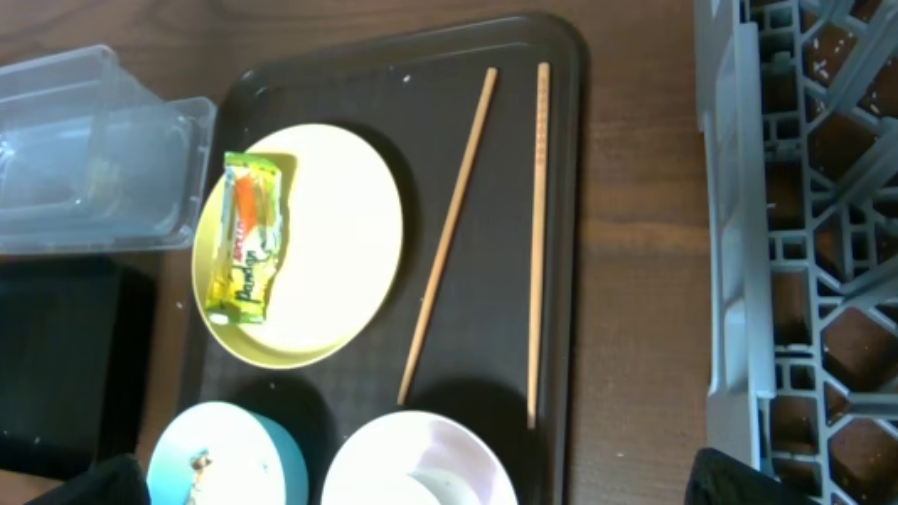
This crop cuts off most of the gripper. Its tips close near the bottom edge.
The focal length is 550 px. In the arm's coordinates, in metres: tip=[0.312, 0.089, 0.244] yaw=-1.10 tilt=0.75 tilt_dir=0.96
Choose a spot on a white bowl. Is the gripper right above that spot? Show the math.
White bowl: pixel (413, 443)
Where the gripper would land: (580, 444)
Gap right in the picture ≈ -0.091 m
Gap up in the picture ≈ 0.000 m
Picture right, in the arm's axes = (cos(yaw), sin(yaw)) = (cos(-1.10), sin(-1.10)) = (0.454, -0.891)
Picture up, in the arm's axes = (-sin(yaw), cos(yaw)) = (0.891, 0.454)
Move = gap right × picture right + gap up × picture up = -0.091 × (0.454, -0.891) + 0.000 × (0.891, 0.454) = (-0.041, 0.081) m
New position = tip + move = (0.312, 0.089) + (-0.041, 0.081) = (0.271, 0.170) m
Length of the move = √((-0.041)² + 0.081²) = 0.091 m
Lined up (within 0.02 m)? 0.091 ≥ 0.02, so no
